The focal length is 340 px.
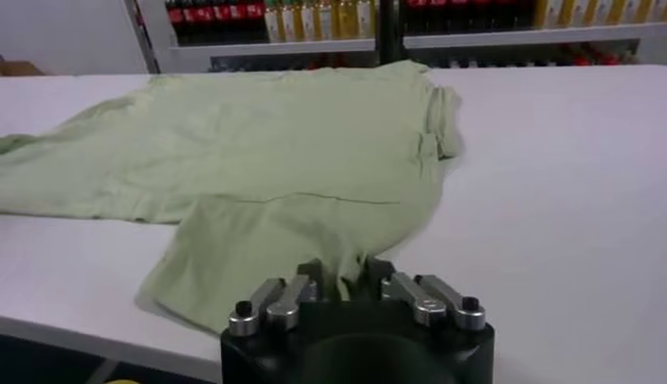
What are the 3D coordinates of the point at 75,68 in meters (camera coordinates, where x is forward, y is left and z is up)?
(2.471, 1.898, 0.943)

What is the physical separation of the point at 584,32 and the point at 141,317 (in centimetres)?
143.6

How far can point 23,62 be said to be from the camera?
2443 mm

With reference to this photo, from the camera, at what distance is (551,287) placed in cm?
23.6

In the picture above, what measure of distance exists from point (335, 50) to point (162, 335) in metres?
1.244

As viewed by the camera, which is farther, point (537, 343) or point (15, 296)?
point (15, 296)

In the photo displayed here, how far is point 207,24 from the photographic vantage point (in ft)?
4.501

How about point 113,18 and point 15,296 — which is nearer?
point 15,296

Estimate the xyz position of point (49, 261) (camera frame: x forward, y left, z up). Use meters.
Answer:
(0.303, 0.256, -0.056)

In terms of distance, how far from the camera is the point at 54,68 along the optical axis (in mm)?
2494

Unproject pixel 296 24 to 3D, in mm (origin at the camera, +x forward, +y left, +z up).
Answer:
(1307, 153, 663)

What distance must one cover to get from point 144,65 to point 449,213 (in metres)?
2.650

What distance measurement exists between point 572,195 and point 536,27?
112.4 cm

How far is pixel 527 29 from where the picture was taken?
1150mm

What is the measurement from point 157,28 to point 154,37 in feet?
0.121

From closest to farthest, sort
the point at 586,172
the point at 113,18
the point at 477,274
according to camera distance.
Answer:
the point at 477,274
the point at 586,172
the point at 113,18

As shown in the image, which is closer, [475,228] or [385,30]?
[475,228]

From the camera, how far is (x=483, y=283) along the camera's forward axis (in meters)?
0.245

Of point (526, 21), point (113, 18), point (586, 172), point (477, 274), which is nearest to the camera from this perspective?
point (477, 274)

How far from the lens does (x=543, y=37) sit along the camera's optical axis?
1.131 meters

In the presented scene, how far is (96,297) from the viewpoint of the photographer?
0.869 ft

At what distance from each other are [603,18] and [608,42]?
0.161 meters

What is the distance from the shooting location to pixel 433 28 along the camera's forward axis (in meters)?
1.207
